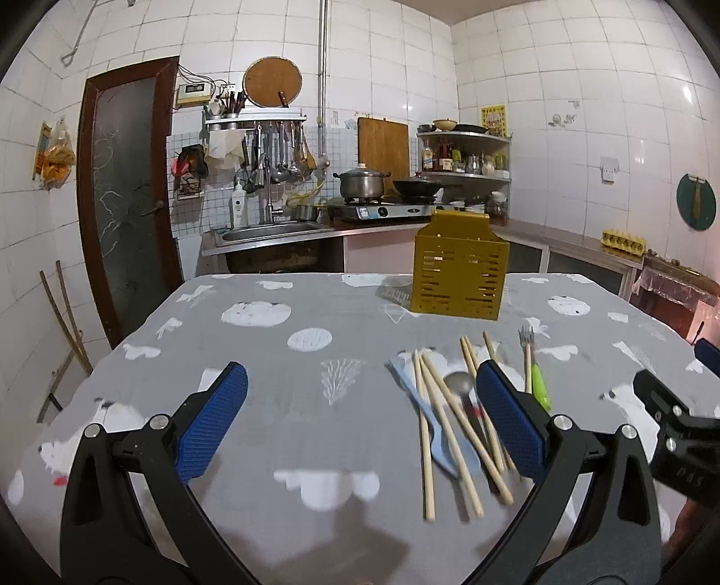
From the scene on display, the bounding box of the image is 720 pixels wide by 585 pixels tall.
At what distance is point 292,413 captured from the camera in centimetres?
24.4

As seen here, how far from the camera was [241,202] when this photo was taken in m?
1.40

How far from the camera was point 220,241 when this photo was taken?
3.534ft

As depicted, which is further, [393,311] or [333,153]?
[333,153]

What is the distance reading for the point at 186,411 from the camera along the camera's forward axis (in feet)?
0.22

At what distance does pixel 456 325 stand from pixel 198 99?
65.18 inches

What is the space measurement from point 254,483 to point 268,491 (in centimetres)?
1.4

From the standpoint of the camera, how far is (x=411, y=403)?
259 millimetres

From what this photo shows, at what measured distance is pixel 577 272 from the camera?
1.13 metres

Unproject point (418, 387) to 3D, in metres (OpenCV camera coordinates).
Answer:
(0.062, 0.107, 0.278)

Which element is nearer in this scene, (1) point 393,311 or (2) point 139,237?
(1) point 393,311

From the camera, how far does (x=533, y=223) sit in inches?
69.06

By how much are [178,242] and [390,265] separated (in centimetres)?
121.3

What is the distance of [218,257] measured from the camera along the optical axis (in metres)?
0.98

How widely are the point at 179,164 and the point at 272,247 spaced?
772 mm

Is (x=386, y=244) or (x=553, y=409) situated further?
(x=386, y=244)

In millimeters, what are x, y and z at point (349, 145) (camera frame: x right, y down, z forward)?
(-70, -939, 1687)
